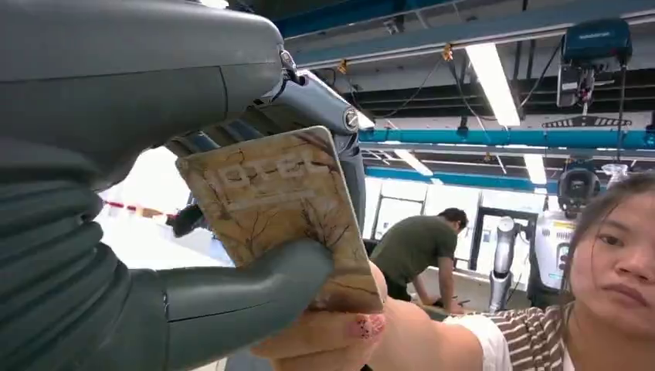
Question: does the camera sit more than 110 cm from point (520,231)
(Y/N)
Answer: Y

